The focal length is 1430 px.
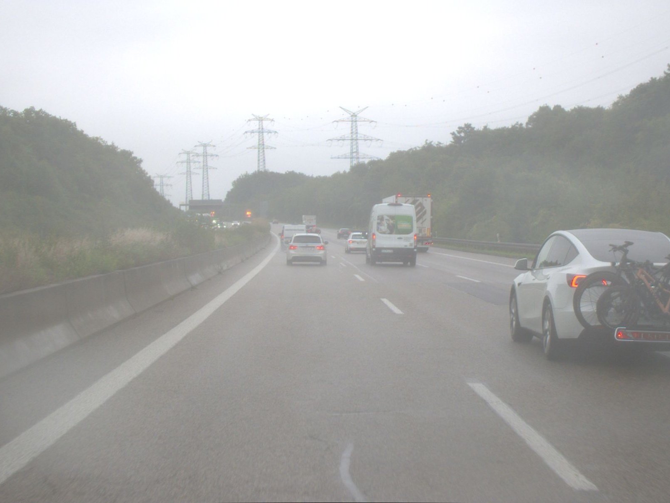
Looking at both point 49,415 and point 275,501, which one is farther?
point 49,415

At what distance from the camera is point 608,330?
49.8ft

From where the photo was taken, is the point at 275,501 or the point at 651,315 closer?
the point at 275,501

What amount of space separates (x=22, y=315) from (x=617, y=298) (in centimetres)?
624

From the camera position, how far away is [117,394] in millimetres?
13564

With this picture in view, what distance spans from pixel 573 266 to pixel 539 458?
5422mm

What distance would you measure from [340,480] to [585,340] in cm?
620

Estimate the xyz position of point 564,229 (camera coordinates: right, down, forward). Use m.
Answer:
(2.42, -0.22, 15.14)

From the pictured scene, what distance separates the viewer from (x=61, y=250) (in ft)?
73.5

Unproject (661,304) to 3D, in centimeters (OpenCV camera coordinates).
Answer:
(341, 55, 1498)

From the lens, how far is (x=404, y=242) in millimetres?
61258

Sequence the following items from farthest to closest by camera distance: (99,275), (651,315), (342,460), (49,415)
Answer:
1. (99,275)
2. (651,315)
3. (49,415)
4. (342,460)

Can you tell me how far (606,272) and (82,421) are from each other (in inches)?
256

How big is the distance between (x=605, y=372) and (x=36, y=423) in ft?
20.6

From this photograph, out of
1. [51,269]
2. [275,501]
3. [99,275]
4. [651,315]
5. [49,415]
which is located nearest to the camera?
[275,501]

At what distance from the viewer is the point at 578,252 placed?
48.7 feet

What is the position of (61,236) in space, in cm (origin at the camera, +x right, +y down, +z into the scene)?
(-422, -23, 2211)

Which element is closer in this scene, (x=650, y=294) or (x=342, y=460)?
(x=342, y=460)

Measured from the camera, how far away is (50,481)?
28.7 feet

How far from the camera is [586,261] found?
14918 millimetres

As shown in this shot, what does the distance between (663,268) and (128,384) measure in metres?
5.58

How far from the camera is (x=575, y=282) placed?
14851mm

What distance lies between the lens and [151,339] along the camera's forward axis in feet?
65.7
